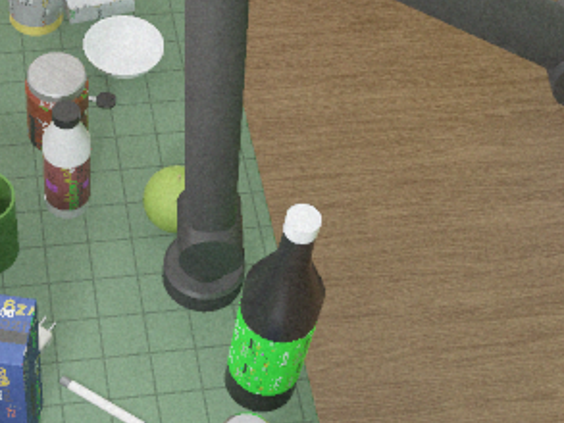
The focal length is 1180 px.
**Question:** depth check: pixel x=33, y=12 vs pixel x=353, y=248, which is farther
Reply in plain English.
**Answer:** Out of pixel x=33, y=12 and pixel x=353, y=248, the one further from the camera is pixel x=353, y=248.

**Question:** Am I right that pixel x=405, y=212 is closer to the camera than pixel x=35, y=33, or not? Return a boolean.
**Answer:** false

**Question:** Can you tell how far pixel x=393, y=70 is from the camera? Reply in plain English.
**Answer:** The camera is separated from pixel x=393, y=70 by 2.39 m.

